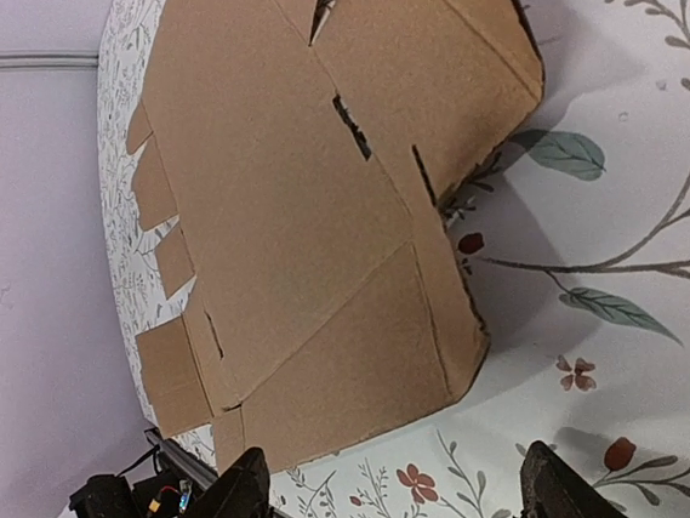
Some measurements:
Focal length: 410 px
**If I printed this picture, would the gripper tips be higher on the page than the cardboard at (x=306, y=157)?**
no

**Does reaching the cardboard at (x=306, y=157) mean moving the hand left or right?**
left

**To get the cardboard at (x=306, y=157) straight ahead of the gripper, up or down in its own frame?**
up

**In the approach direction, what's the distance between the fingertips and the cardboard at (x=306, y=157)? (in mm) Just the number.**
94

